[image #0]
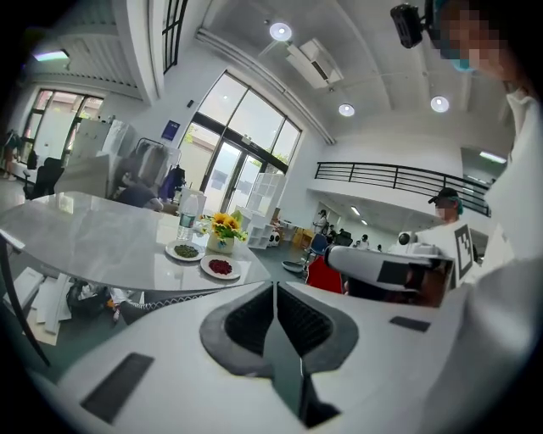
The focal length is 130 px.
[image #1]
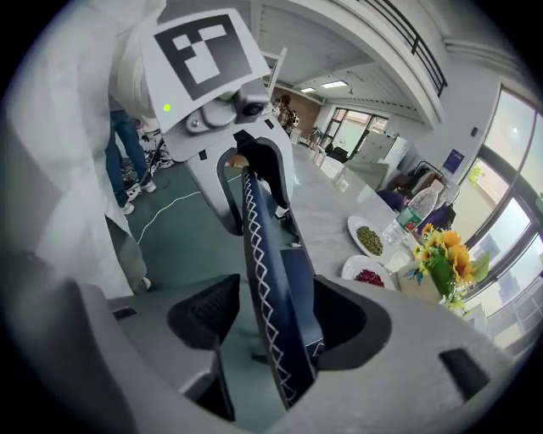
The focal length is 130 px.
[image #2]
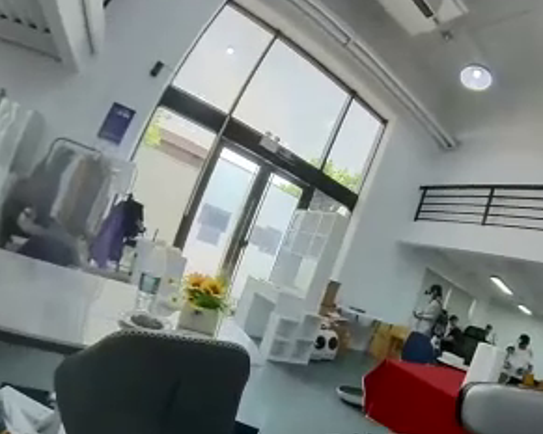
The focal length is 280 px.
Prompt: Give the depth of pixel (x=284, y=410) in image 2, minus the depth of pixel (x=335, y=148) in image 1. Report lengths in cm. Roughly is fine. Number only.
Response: -73

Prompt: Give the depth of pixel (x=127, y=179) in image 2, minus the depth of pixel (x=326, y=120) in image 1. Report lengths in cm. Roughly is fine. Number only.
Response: -164

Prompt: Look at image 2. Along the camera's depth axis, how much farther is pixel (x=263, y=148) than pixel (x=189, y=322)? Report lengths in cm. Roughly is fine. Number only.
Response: 368

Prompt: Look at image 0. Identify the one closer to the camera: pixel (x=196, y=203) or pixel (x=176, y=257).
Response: pixel (x=176, y=257)

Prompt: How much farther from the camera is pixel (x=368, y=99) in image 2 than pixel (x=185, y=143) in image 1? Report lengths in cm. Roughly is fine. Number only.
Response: 495

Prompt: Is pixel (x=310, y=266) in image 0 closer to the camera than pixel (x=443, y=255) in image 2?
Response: Yes.

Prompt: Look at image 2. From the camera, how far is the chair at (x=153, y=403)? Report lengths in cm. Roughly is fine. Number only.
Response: 50

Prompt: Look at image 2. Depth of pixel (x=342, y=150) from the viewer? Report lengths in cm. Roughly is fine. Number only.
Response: 505

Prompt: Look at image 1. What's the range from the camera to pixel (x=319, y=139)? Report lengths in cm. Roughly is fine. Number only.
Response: 519

